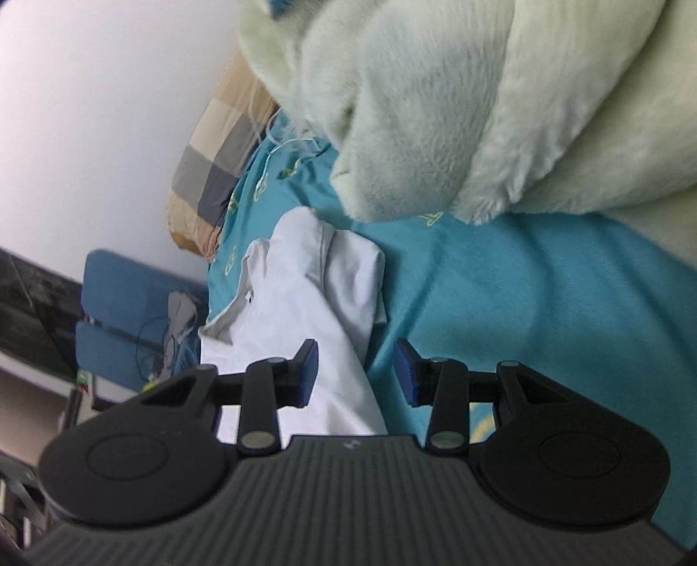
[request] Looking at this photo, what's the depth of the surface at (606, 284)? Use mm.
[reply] 131 mm
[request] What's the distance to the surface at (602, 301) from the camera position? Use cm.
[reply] 13.0 cm
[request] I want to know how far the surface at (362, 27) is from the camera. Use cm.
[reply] 10.5 cm
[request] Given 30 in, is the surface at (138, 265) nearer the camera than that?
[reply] no
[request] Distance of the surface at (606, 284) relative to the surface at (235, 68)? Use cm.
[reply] 106.5 cm
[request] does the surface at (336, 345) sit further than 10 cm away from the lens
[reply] yes
